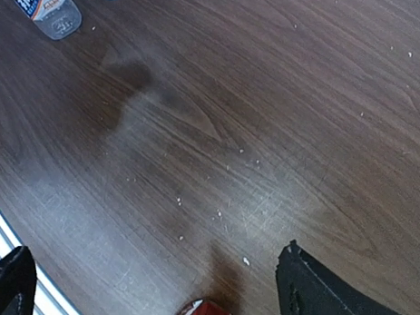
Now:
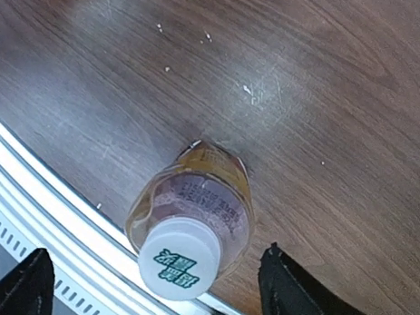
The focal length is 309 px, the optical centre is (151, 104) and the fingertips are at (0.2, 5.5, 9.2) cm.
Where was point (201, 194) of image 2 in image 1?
out of view
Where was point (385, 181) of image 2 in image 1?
out of view
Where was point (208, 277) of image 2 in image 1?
out of view
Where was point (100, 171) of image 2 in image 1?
[112, 310]
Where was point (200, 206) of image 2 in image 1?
out of view
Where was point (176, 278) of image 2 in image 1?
out of view
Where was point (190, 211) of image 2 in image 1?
out of view
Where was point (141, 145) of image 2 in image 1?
[151, 296]
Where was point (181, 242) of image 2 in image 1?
out of view
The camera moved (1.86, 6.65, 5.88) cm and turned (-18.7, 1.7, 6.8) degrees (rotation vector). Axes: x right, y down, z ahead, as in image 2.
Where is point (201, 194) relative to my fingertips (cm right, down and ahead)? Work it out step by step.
In image 1: out of view, so can't triangulate
Estimated depth ≈ 12.3 cm
Right of the camera ≈ 2.1 cm
Down from the camera ≈ 3.7 cm
Offset = (right, down, depth) - fingertips = (2.1, 3.7, 12.3) - (0.2, 5.5, 9.2) = (1.9, -1.8, 3.1) cm
Between the fingers? no
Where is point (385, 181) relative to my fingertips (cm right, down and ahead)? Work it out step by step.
In image 1: out of view, so can't triangulate
Estimated depth ≈ 23.5 cm
Right of the camera ≈ 22.9 cm
Down from the camera ≈ 7.5 cm
Offset = (right, down, depth) - fingertips = (22.9, 7.5, 23.5) - (0.2, 5.5, 9.2) = (22.7, 2.0, 14.3) cm
Between the fingers? no
